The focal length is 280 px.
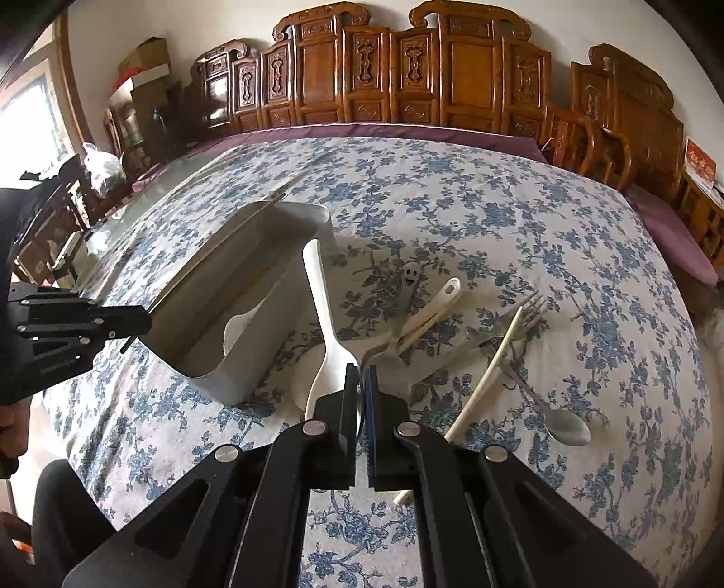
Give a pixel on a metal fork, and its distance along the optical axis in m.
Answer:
(530, 308), 0.236 m

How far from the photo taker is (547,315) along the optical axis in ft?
0.750

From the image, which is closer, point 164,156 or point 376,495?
point 376,495

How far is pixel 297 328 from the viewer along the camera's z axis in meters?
0.248

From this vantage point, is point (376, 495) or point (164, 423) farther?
point (164, 423)

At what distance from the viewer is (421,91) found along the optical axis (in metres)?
0.915

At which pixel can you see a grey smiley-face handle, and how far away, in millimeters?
(411,274), 274 millimeters

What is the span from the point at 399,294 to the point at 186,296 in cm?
21.7

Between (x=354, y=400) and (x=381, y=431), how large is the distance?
0.064 feet

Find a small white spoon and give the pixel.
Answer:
(439, 303)

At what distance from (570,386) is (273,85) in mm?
1652

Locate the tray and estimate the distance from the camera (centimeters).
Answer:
[272, 326], 21.5 centimeters

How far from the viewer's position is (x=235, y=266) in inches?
12.12

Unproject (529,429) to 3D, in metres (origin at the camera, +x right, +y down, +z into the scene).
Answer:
(0.127, 0.094, 0.167)

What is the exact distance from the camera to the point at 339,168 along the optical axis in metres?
0.463

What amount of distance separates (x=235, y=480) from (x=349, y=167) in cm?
50.2

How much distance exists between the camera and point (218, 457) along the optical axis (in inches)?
2.41

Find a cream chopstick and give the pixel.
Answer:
(488, 375)

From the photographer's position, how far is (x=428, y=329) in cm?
23.4

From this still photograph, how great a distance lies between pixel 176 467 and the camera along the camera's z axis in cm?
16.6

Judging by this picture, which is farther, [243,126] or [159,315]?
[243,126]

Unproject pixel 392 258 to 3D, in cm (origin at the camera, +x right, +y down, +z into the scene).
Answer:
(3.5, -5.1, 29.5)

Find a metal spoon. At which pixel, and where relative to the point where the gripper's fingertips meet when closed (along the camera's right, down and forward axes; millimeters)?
(566, 428), offset (162, 60, 31)
